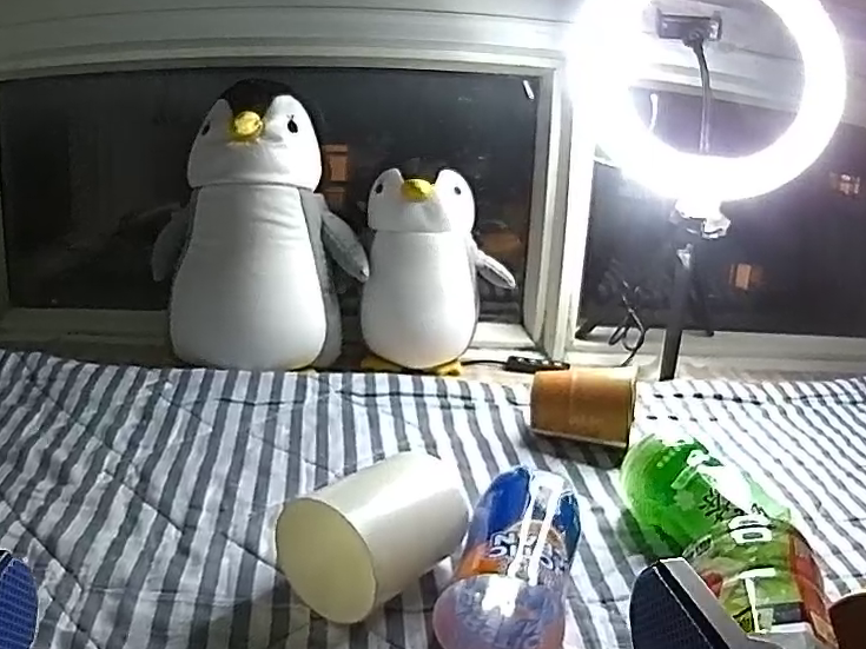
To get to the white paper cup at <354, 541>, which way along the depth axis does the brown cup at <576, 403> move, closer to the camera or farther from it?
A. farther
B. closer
B
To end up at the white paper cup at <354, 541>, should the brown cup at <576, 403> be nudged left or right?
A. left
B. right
A
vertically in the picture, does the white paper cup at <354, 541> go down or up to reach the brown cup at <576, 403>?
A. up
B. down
A
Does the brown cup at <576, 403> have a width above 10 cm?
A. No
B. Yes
A
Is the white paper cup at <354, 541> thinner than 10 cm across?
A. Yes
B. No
A
